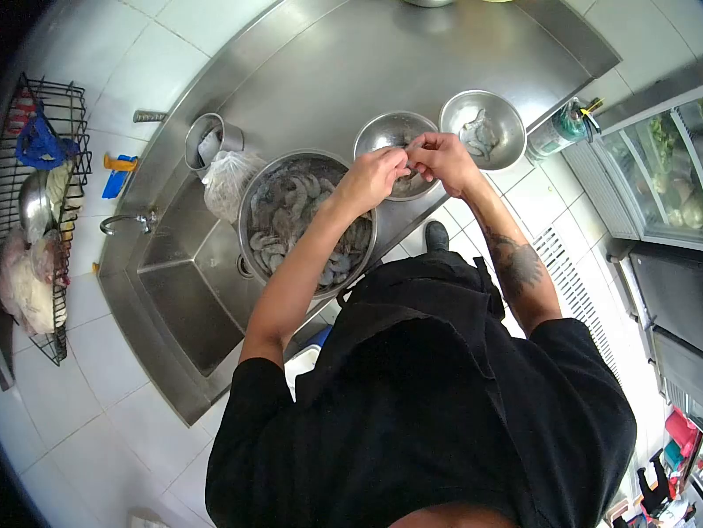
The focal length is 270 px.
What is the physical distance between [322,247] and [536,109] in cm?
62.2

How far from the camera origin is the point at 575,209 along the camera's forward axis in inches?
45.53

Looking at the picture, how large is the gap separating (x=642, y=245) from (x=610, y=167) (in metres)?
0.559

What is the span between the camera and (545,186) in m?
1.168

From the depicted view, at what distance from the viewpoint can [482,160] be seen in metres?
0.548

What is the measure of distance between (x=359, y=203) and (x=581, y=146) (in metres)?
1.344

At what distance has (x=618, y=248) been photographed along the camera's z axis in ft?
3.287

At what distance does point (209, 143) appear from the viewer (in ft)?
2.053

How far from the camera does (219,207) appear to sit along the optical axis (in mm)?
601

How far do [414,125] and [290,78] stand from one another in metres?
0.403

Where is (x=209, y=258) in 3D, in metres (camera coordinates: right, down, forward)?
(-0.657, -0.027, 1.137)

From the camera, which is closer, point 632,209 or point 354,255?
point 354,255

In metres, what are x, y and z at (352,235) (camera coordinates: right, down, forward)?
(0.003, -0.057, 0.544)

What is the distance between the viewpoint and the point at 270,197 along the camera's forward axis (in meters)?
0.565

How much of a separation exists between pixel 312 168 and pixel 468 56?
0.552 m

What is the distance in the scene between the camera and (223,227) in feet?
3.681

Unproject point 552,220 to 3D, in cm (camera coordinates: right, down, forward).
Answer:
(110.9, -25.3, 120.2)

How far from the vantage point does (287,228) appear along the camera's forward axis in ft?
1.888

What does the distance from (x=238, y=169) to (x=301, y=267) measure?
14.10 inches
